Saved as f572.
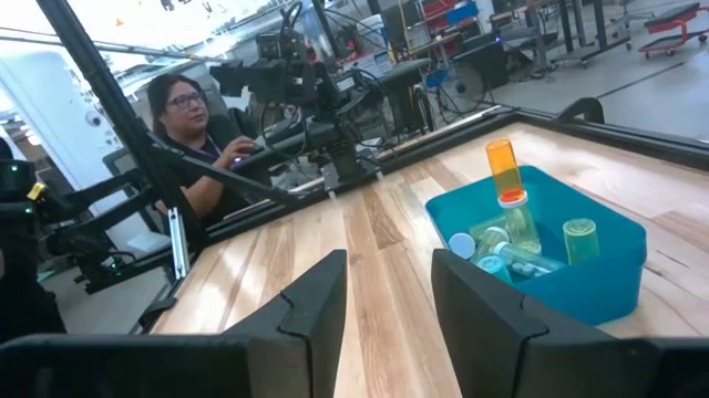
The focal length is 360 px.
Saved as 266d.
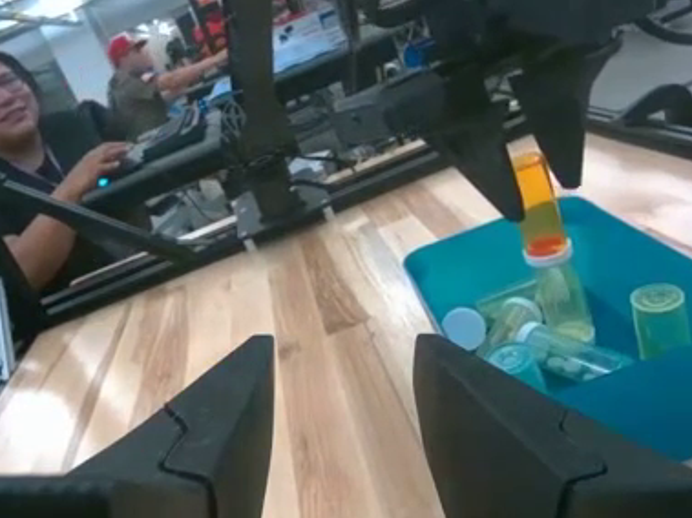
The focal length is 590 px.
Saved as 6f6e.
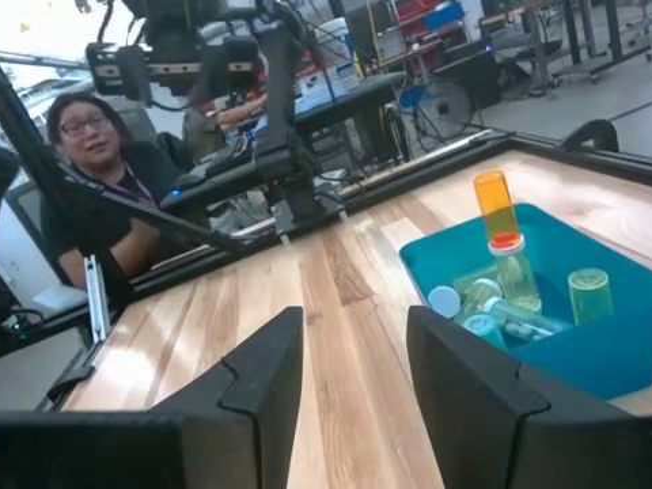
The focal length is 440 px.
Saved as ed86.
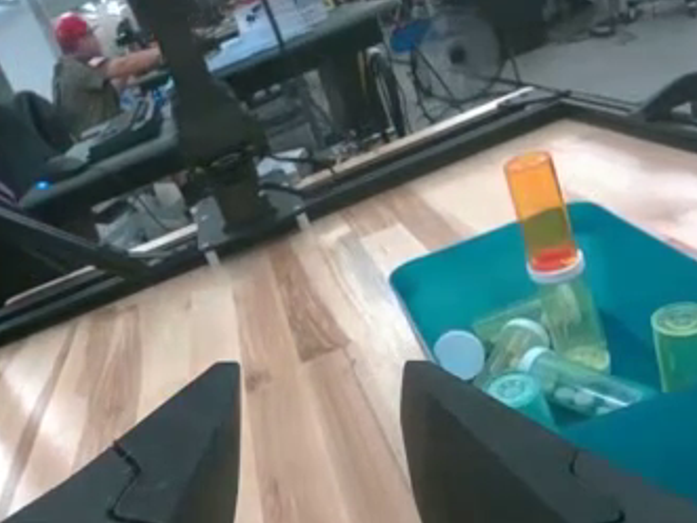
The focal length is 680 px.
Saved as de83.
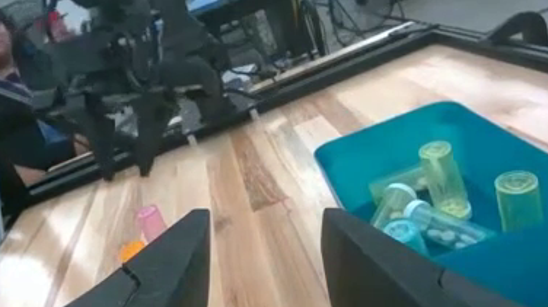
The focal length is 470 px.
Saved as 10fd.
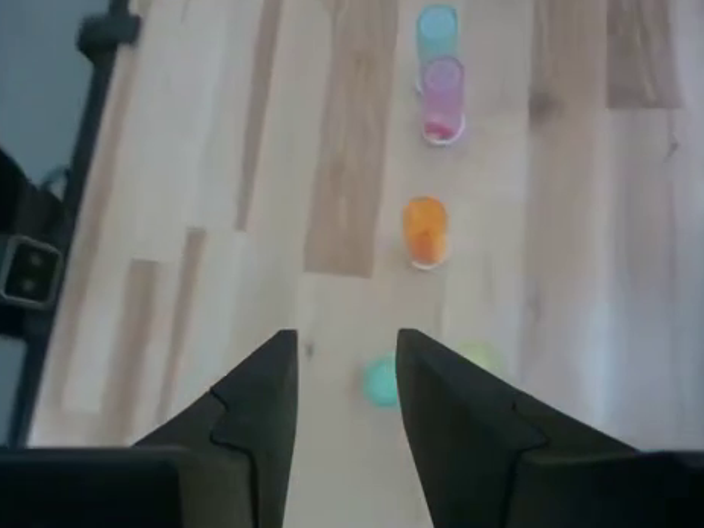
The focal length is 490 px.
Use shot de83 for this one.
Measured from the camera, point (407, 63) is 29 in away.
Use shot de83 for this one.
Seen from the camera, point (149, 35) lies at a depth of 18 in.
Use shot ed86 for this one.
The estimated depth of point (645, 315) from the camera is 15 in.
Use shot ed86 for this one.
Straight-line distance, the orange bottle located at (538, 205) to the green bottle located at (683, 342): 4 in.
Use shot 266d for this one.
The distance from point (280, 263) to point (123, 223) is 10 in.
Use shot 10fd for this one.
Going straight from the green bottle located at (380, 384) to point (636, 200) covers 7 in.
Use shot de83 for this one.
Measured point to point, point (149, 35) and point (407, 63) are 17 in apart.
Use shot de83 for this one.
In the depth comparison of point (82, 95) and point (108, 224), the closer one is point (82, 95).
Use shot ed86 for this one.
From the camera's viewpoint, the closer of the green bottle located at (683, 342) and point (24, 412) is the green bottle located at (683, 342).
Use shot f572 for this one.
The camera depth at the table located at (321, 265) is 4 in.
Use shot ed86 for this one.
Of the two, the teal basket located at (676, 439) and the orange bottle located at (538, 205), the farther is the orange bottle.
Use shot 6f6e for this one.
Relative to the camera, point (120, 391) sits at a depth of 20 in.
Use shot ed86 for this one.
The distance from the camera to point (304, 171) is 34 in.
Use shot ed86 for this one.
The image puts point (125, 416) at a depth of 20 in.
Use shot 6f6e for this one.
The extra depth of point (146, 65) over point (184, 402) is 16 in.
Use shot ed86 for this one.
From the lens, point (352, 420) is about 16 in away.
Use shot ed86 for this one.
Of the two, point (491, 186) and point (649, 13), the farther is point (649, 13).
